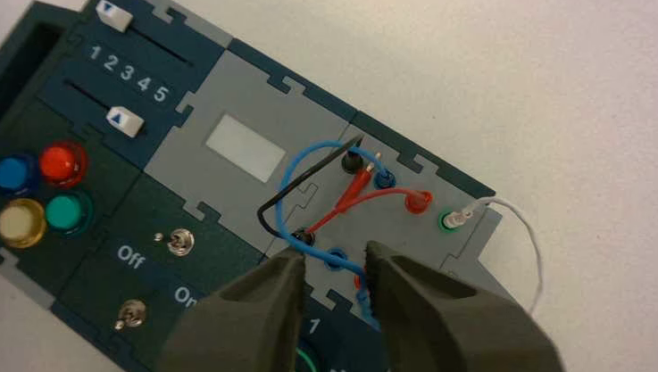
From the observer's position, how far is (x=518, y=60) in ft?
1.09

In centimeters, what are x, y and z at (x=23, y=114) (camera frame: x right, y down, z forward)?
(-21.1, -5.0, 25.3)

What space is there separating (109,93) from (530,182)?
328 millimetres

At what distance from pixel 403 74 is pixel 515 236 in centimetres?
16.5

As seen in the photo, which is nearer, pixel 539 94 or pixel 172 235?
pixel 172 235

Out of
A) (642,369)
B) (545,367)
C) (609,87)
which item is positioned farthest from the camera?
(609,87)

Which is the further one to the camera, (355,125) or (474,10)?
(474,10)

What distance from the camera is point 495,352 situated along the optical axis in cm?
7.0

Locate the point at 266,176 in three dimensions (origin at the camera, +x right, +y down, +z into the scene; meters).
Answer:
(-0.040, -0.006, 0.241)

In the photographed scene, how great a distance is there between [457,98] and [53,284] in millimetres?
334

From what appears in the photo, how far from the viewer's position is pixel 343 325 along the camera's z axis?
0.23 metres

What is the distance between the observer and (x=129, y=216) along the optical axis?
0.791 ft

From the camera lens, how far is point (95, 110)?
0.25m

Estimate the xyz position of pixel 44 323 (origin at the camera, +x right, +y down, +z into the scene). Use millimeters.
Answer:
(-250, 121, 321)

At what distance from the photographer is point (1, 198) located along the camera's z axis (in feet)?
0.81

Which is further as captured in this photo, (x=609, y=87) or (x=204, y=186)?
(x=609, y=87)

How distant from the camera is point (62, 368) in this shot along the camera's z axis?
1.034ft

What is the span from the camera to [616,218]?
311 millimetres

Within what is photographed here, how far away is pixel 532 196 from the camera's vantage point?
0.32m

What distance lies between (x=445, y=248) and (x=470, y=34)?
0.684 feet

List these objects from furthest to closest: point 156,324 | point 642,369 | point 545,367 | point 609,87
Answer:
point 609,87
point 642,369
point 156,324
point 545,367

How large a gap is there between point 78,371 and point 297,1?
380 mm

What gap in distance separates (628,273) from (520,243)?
0.08m
